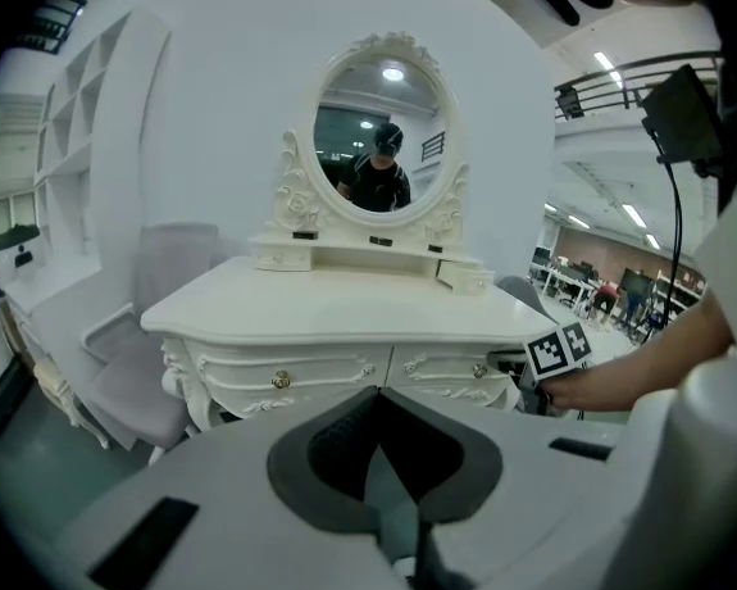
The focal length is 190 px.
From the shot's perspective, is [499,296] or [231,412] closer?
[231,412]

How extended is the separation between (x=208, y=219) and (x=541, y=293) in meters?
6.275

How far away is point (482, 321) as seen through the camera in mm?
395

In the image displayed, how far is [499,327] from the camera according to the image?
1.229 feet

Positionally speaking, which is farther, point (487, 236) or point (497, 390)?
point (487, 236)

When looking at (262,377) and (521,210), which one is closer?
(262,377)

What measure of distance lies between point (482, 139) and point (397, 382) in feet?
2.854

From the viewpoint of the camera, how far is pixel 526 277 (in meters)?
0.833

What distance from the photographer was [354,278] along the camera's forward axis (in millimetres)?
550

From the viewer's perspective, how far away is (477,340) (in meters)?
0.342

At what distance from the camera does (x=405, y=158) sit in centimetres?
58.1

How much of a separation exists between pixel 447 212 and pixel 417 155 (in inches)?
9.02

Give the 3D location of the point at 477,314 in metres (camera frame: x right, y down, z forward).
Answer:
(0.260, 0.048, 0.423)

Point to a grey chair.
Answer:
[151,354]

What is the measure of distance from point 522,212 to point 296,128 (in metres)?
0.944

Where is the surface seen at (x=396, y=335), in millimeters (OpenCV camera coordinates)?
(48, 69, 325)

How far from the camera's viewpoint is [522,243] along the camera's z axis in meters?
0.749

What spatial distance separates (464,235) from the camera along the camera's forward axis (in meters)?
0.694
